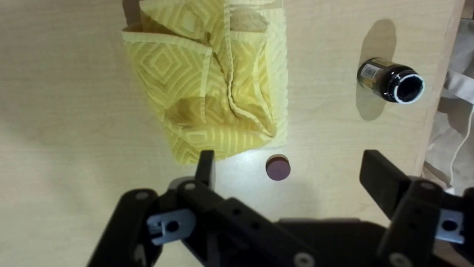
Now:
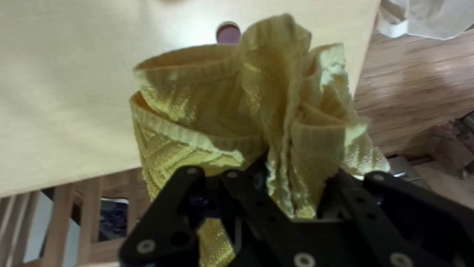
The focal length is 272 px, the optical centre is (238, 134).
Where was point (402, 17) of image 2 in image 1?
[449, 185]
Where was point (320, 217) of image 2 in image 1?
on the gripper
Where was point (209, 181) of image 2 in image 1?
on the gripper
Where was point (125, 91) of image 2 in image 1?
hidden
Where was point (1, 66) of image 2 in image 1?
[86, 191]
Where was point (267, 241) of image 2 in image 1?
on the gripper
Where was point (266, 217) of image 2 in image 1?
on the gripper
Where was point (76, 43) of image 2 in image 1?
[150, 179]
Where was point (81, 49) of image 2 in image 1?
[153, 184]
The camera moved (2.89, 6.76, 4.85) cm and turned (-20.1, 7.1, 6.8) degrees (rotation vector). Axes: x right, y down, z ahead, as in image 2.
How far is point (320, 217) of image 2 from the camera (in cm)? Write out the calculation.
Same point in image 1: it moves with the camera, so can't triangulate
Depth by eye ≈ 12.5 cm
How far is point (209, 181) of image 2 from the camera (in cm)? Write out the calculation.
Same point in image 1: it moves with the camera, so can't triangulate
Depth by eye ≈ 12.0 cm
